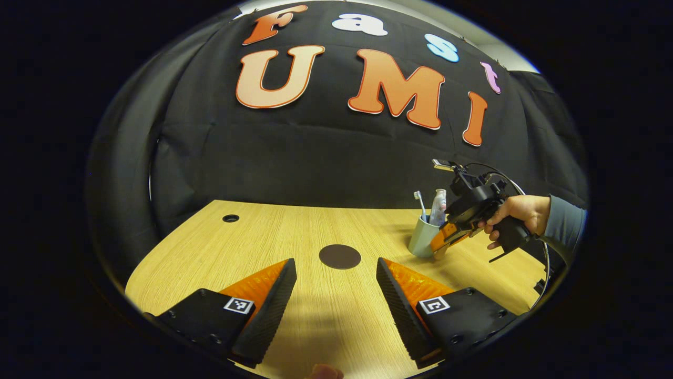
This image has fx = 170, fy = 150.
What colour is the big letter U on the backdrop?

Pale peach with an orange-brown edge.

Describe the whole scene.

Two gripper jaws with orange and black parts reach over a light wooden table, seen through a round fisheye view. On the right, a person's hand holds another black and orange gripper beside a cup containing a toothbrush and a tube. Behind the table is a black cloth with colourful letters spelling "Fast UMI".

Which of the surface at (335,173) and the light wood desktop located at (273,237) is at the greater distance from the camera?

The surface at (335,173).

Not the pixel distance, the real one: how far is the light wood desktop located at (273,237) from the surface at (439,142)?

73.1 cm.

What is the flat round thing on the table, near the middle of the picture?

It is a dark brown disc that looks like a coaster.

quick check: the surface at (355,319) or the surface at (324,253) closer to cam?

The surface at (355,319).

